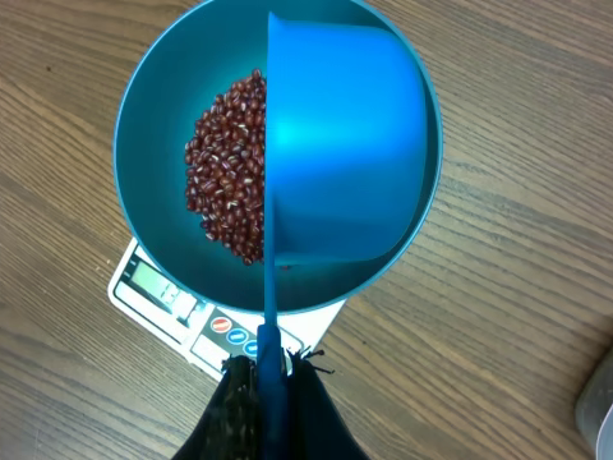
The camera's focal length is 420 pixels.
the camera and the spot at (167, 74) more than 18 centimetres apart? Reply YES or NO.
YES
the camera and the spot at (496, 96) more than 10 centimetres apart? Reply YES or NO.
YES
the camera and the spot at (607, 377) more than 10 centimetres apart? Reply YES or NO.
YES
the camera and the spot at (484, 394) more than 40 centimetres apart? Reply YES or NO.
NO
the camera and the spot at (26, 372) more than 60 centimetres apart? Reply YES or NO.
NO
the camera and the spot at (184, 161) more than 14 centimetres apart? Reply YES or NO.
YES
